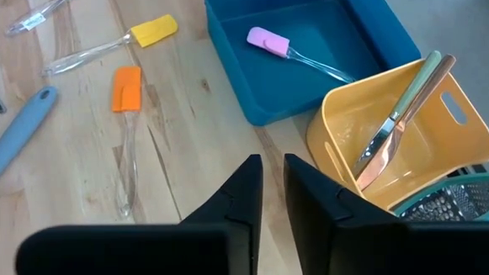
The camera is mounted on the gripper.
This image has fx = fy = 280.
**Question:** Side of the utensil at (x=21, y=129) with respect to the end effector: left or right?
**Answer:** left

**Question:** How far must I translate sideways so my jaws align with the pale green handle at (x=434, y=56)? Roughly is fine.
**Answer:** 219 millimeters to the right

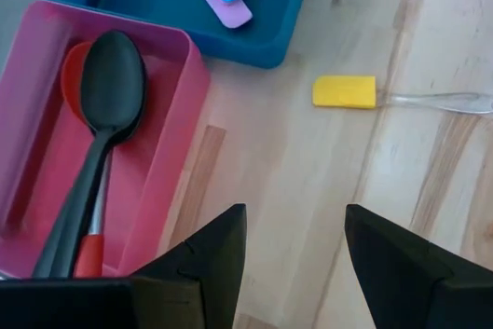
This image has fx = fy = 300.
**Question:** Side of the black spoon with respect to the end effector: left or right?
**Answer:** left

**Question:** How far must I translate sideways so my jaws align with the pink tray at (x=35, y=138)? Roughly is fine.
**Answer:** 275 millimeters to the left

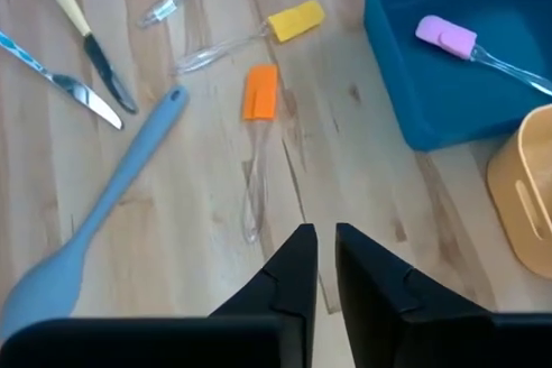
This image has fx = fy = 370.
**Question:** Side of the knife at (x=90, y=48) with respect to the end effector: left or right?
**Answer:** left

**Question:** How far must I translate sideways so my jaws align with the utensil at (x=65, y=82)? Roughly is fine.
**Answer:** 247 millimeters to the left

